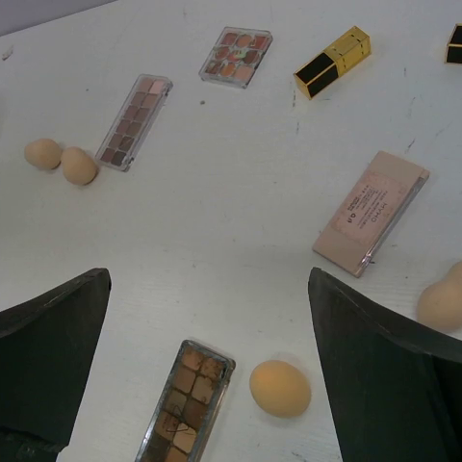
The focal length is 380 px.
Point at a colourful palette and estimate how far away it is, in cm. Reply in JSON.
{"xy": [240, 48], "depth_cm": 43.9}
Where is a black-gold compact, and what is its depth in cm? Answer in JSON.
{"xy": [351, 48], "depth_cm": 35.4}
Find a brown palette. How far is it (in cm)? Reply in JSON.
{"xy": [197, 382], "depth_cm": 33.0}
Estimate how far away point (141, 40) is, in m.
0.53
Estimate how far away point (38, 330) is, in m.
0.09
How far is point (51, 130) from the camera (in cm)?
54.8
